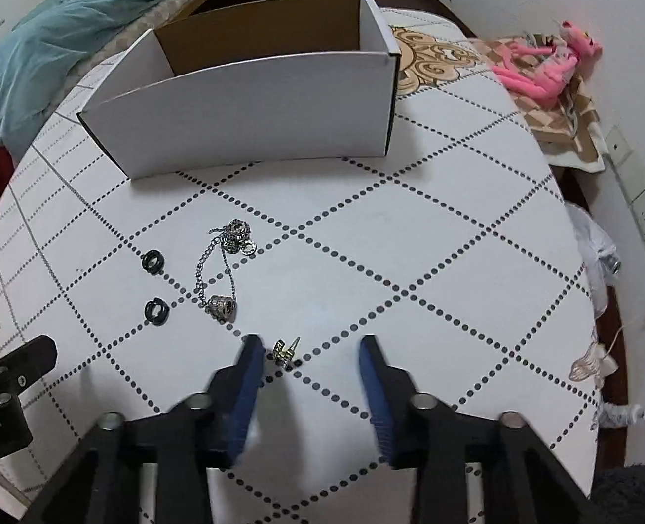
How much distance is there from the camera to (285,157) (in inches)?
6.90

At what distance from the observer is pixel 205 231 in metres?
0.159

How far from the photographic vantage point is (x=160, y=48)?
18.3 cm

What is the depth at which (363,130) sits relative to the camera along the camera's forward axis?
0.154 meters

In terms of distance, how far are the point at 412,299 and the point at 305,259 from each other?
0.180 feet

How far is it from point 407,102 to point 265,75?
12.1 centimetres

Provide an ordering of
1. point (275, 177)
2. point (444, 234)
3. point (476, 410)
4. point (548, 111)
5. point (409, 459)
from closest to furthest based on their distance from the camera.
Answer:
point (409, 459), point (476, 410), point (444, 234), point (275, 177), point (548, 111)

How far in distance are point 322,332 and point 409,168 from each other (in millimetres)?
107

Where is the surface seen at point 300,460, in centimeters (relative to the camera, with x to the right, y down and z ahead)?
(-0.9, 8.4, 10.9)

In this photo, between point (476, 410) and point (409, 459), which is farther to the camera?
point (476, 410)

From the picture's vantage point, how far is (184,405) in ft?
0.237

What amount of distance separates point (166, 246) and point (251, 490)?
13.5 cm

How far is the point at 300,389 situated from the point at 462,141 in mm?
179

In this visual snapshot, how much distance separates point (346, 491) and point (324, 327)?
0.076 metres

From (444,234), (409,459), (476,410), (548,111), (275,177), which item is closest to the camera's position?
(409,459)

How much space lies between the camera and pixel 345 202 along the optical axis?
0.529ft

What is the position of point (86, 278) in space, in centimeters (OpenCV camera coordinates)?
(-15.1, 1.0, 15.2)

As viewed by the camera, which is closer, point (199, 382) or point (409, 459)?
point (409, 459)

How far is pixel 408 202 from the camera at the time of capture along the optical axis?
159 mm

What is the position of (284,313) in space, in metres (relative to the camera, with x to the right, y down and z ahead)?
(-0.018, 0.024, 0.138)

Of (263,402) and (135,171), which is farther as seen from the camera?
(135,171)

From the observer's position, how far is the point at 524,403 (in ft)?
0.363

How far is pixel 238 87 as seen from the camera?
125 millimetres
